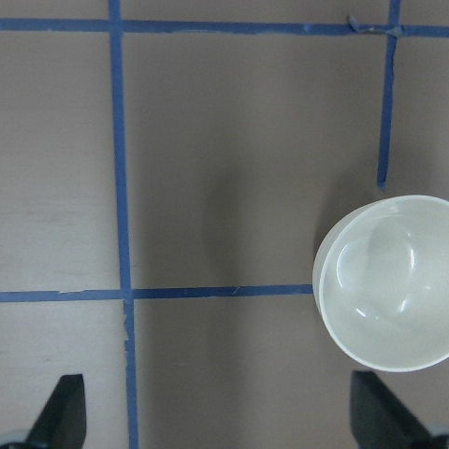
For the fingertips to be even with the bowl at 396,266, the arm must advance 261 mm.
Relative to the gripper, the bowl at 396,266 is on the right.
